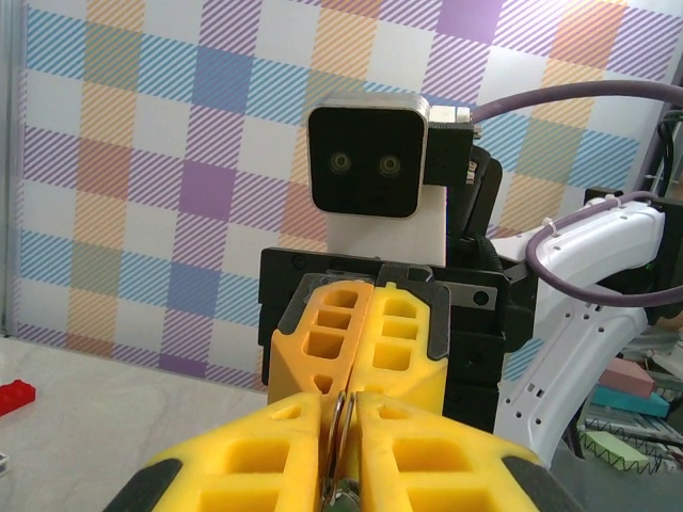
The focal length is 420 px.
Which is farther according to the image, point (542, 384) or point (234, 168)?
point (234, 168)

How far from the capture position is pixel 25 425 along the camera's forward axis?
1.667 ft

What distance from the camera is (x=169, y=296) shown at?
74.0 cm

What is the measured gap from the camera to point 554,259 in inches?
12.68

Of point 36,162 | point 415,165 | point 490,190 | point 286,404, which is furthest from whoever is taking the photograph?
point 36,162

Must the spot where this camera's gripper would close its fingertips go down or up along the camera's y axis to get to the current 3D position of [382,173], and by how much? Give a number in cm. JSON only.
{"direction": "up", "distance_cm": 6.6}

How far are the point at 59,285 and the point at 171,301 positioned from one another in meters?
0.204

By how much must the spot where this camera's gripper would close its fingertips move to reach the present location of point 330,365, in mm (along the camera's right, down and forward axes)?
(-2, -8, 13)

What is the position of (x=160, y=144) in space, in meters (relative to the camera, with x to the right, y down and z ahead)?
(-0.286, -0.185, 0.683)

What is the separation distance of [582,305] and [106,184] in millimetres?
716

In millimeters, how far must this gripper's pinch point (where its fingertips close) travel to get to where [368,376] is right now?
14

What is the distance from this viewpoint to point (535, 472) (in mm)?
60

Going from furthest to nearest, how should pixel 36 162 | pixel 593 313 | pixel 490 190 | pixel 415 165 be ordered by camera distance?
pixel 36 162 > pixel 593 313 > pixel 490 190 > pixel 415 165

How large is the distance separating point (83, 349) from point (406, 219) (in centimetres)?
80.3

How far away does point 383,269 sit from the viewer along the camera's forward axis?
158mm

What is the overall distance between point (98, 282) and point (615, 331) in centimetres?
76.9

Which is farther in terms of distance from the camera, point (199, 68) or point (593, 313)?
point (199, 68)

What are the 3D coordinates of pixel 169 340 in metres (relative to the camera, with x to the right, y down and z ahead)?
(-0.302, 0.151, 0.758)

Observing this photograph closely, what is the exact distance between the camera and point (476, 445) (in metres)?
0.067

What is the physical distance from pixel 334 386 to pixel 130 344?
77.2 cm

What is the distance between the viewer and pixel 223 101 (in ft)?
2.177

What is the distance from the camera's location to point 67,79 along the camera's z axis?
2.178ft

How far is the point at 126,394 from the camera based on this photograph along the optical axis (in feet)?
1.995

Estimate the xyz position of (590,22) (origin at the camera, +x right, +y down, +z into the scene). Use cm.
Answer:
(37.8, -34.7, 61.4)

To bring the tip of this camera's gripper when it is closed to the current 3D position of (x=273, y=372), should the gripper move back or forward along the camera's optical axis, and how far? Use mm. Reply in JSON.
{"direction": "forward", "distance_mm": 20}

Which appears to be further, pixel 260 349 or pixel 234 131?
pixel 260 349

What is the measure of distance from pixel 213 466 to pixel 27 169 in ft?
2.713
